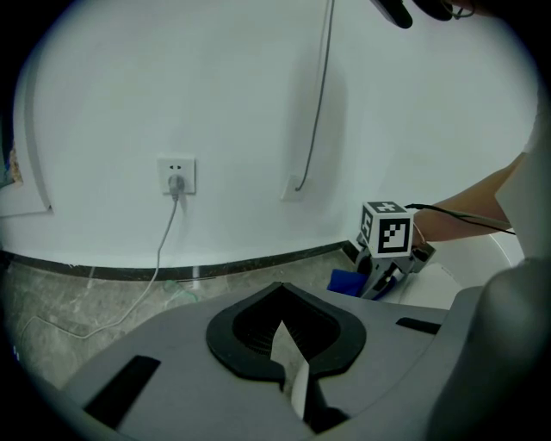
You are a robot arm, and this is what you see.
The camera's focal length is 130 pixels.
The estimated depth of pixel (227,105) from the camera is 20.4 centimeters.
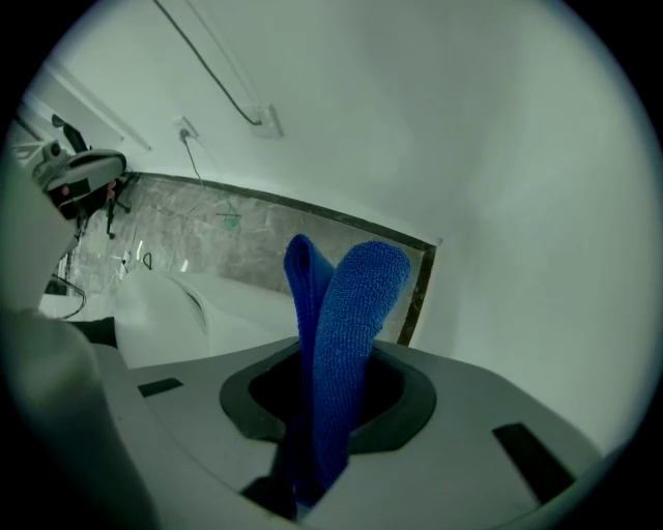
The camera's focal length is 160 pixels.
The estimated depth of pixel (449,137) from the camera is 18.6 centimeters.
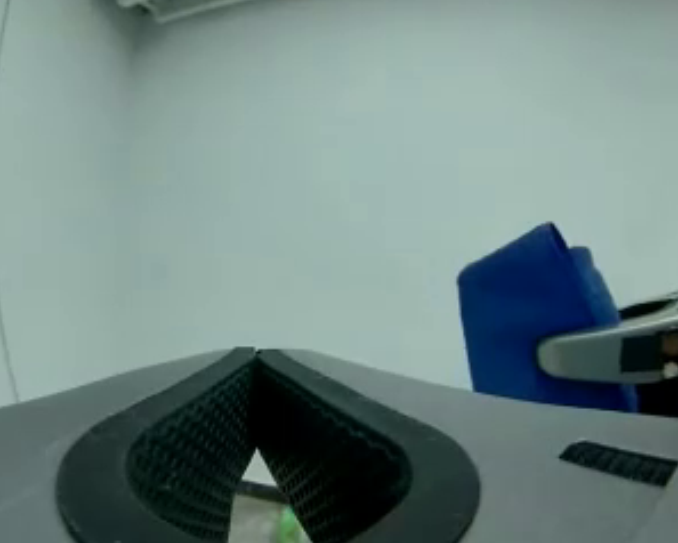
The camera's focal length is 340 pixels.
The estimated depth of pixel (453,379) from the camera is 147.7 centimeters.
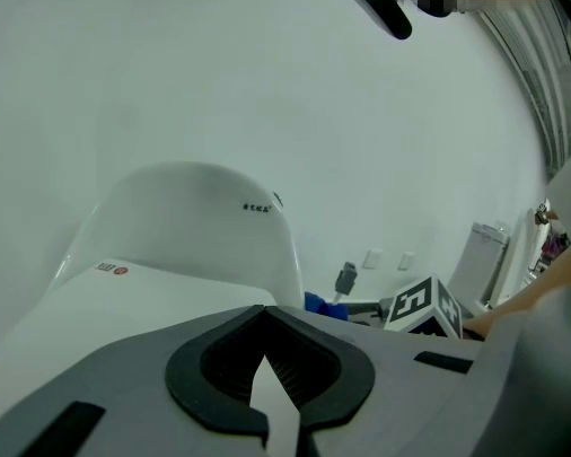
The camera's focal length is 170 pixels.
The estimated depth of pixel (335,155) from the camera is 62.1 centimeters.
